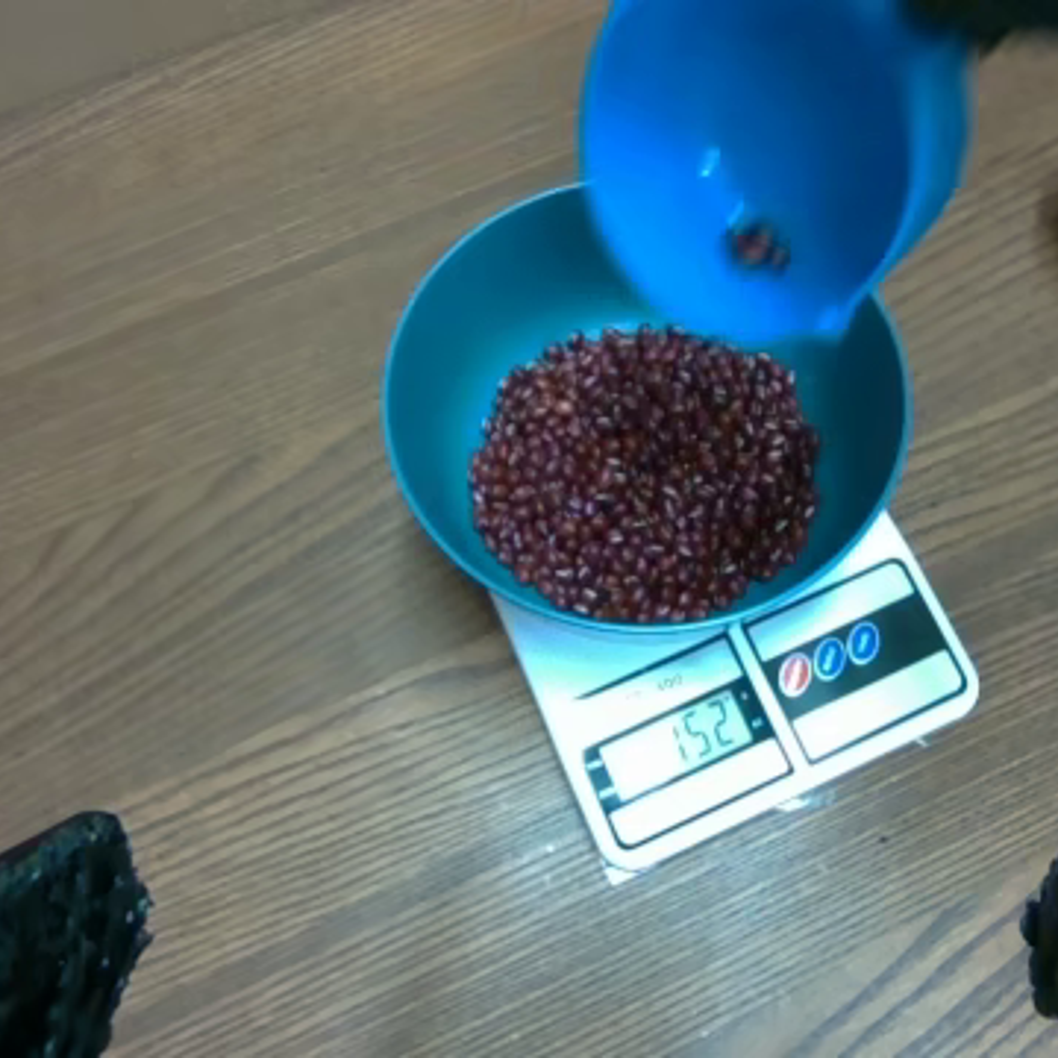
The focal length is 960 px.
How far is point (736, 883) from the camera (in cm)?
33.8
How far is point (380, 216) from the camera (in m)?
0.463
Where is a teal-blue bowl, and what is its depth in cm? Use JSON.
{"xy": [527, 283], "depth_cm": 35.5}
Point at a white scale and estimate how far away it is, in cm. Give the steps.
Position in the image: (709, 721)
Opposite edges: (553, 742), (925, 579)
Size in the image = √((925 - 553)² + (742 - 579)²) = 406 px
True size ≈ 15.2 cm
Distance from the camera = focal length × true size / size in the image = 960 × 15.2 / 406 = 35.9 cm
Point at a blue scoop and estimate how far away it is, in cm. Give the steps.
Position in the image: (774, 107)
Opposite edges: (583, 171), (959, 171)
Size in the image = 959 - 583 = 376 px
True size ≈ 8.7 cm
Distance from the camera = focal length × true size / size in the image = 960 × 8.7 / 376 = 22.2 cm
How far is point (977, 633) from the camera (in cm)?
37.4
